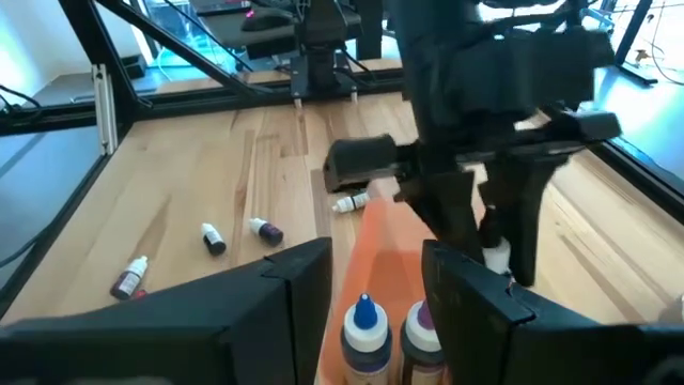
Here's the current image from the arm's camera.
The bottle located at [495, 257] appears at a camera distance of 19.5 cm.
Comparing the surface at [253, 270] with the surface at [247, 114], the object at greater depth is the surface at [247, 114].
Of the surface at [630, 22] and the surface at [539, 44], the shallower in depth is the surface at [539, 44].
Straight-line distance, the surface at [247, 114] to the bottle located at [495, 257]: 53.7 cm.
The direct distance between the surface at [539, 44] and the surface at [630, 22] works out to 331.7 cm.
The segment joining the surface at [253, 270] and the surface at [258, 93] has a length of 62.2 cm.
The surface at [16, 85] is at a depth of 263.4 cm.
